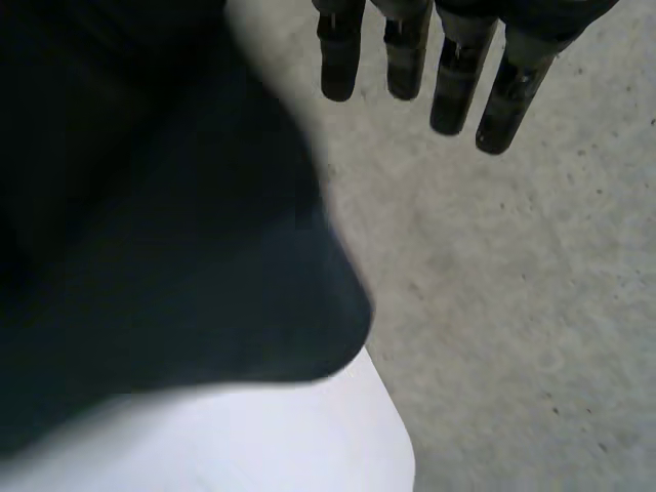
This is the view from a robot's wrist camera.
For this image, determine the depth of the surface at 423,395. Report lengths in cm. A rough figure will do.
Its depth is about 61 cm.
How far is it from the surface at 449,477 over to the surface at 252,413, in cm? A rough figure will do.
Looks like 43 cm.
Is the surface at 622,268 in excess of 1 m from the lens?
no
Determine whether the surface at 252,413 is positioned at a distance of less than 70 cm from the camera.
yes
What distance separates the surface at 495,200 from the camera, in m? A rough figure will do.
Estimated at 0.53 m.
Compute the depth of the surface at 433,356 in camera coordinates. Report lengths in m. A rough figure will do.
0.59 m or so.
